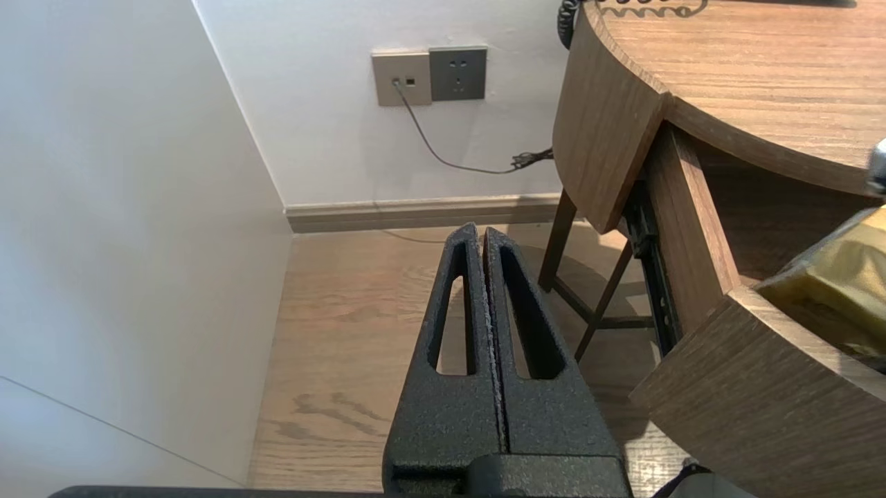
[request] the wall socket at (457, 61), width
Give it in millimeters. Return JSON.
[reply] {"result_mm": 82}
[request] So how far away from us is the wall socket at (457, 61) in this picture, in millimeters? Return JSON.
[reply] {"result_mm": 643}
